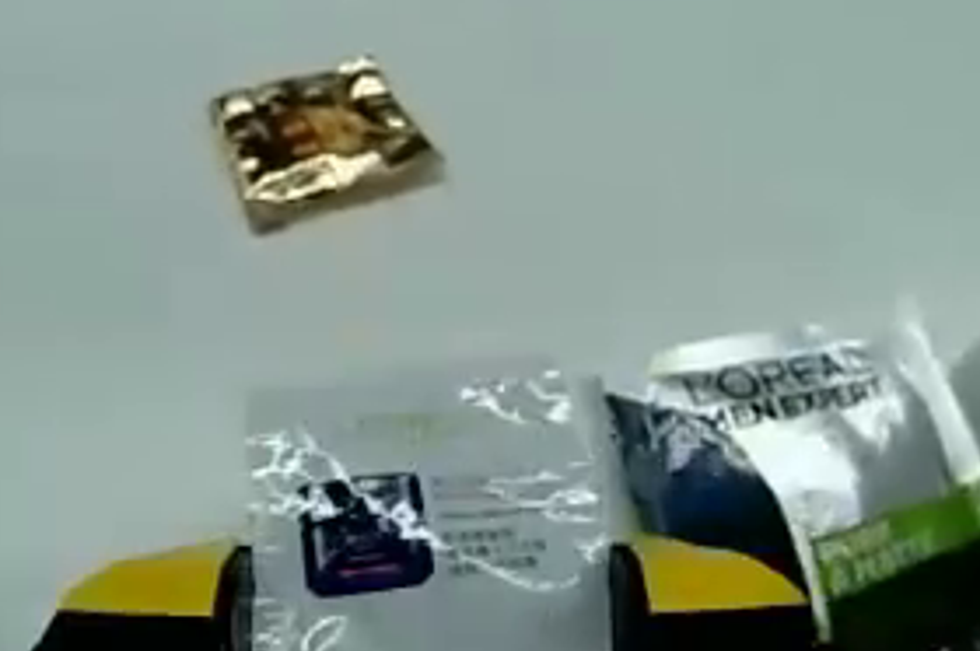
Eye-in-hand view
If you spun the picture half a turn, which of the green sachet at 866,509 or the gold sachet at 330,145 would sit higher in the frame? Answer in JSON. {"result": "the green sachet"}
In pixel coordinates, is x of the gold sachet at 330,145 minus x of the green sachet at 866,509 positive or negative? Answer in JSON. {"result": "negative"}
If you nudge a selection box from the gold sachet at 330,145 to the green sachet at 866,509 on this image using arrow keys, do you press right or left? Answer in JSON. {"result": "right"}
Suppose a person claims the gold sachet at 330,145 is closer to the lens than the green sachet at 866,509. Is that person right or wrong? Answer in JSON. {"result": "wrong"}
